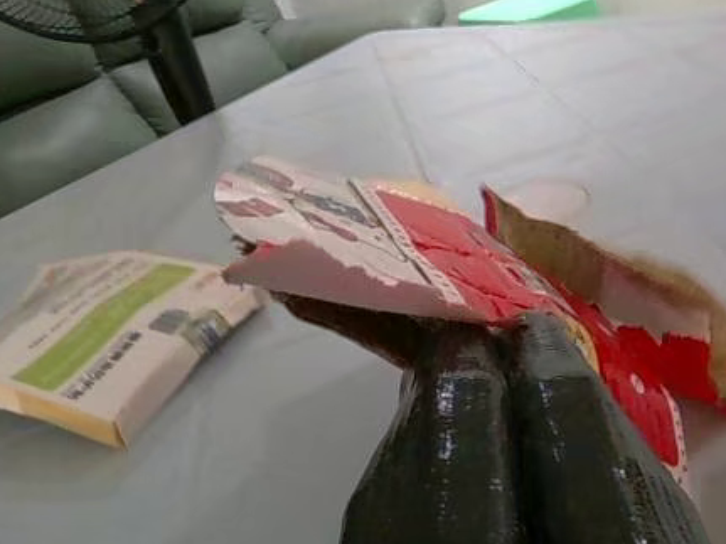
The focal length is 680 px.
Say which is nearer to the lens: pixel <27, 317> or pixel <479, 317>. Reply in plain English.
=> Pixel <479, 317>.
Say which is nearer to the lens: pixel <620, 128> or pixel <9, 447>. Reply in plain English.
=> Pixel <9, 447>.
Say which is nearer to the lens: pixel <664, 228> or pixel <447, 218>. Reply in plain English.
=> Pixel <447, 218>.
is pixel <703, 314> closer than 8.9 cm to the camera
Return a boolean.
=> False
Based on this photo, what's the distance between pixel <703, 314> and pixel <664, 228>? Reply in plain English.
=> 11.8 cm or so.
